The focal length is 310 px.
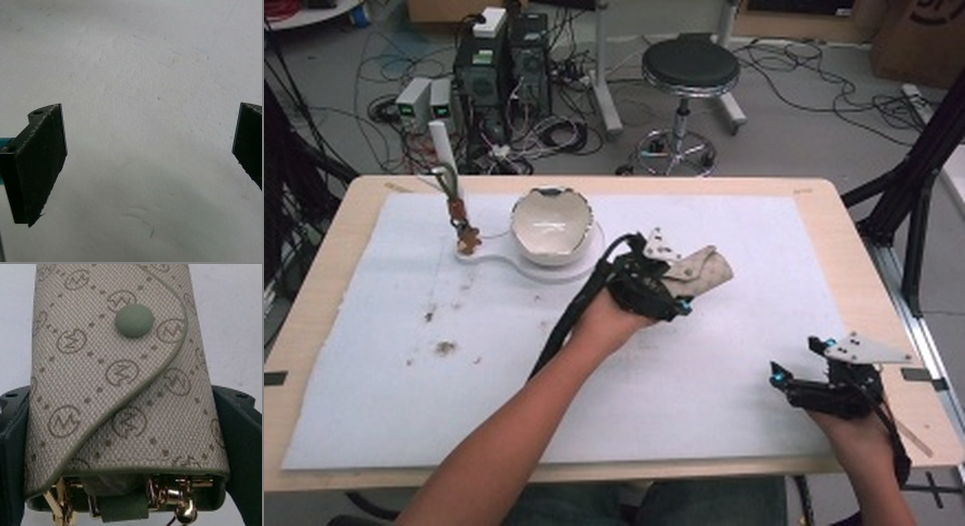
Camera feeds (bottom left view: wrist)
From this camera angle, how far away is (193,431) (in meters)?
0.090

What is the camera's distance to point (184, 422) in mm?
90

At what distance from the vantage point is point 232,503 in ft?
0.597

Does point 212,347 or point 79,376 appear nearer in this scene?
point 79,376

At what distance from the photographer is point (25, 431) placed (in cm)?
8.7

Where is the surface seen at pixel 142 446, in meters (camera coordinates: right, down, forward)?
(0.003, 0.014, 0.085)

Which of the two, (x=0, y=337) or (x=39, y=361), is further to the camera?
(x=0, y=337)

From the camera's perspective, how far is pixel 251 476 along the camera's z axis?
85 millimetres

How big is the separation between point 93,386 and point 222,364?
178 millimetres

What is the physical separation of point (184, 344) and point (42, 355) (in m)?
0.044

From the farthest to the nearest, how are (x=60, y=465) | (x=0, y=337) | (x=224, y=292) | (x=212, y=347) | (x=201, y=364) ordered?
(x=224, y=292) > (x=212, y=347) > (x=0, y=337) > (x=201, y=364) > (x=60, y=465)

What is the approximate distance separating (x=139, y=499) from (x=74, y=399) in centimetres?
3.3

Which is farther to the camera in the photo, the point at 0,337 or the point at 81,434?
the point at 0,337

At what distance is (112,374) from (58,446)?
0.025m

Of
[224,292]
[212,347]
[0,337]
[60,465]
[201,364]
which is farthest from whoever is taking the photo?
[224,292]

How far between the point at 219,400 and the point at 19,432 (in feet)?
0.199

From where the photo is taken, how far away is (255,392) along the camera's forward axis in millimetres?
233

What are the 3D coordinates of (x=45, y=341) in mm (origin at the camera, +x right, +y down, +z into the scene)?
(-27, -17, 95)

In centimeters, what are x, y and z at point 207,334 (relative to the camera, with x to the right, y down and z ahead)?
(6.1, -4.9, 26.6)

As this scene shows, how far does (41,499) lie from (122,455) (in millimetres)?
28

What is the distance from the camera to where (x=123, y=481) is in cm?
8.6

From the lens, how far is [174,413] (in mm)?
90

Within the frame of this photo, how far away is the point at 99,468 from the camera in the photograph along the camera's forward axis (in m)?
0.082
